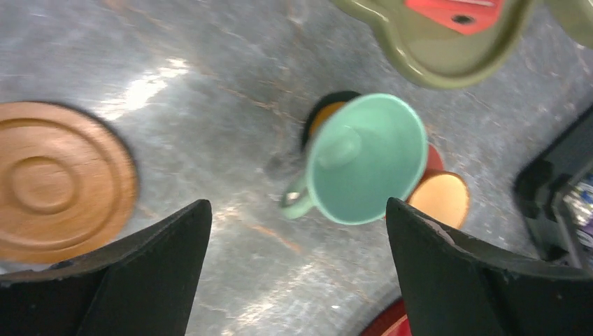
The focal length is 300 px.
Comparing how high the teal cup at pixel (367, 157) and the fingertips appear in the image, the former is higher.
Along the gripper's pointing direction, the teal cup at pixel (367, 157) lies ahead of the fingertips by 9 cm.
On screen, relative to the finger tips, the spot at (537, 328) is lower.
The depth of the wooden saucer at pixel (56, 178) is 20 cm.
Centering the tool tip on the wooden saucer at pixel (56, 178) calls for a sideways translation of 16 cm to the left.
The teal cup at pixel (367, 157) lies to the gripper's right.
